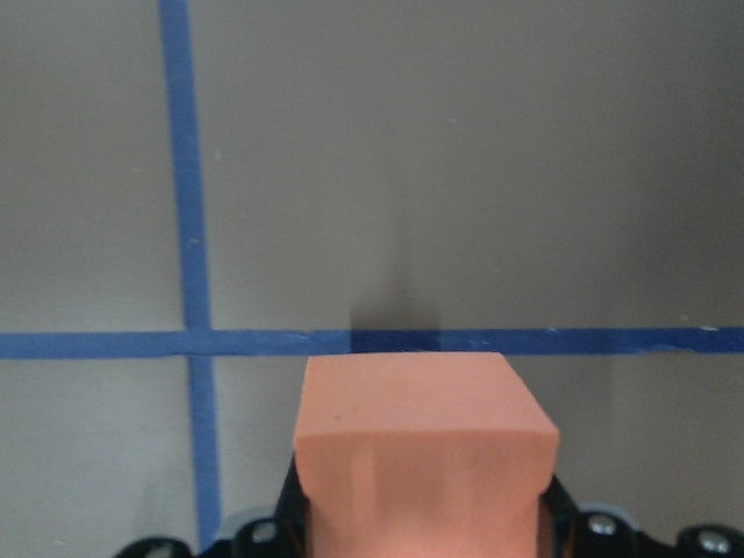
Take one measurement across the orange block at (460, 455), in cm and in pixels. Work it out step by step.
Physical size ≈ 6.0 cm
Endpoints: (295, 455), (555, 455)
Size in the image = 555 - 295 = 260 px
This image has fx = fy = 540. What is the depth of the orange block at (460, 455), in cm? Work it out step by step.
Depth = focal length × physical size / size in the image = 540 × 6.0 / 260 = 12.5 cm
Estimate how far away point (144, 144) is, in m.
0.190
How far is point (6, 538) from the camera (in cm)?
21.0
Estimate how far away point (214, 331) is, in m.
0.199
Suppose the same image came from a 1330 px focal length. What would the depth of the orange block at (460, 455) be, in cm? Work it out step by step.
Depth = focal length × physical size / size in the image = 1330 × 6.0 / 260 = 30.7 cm
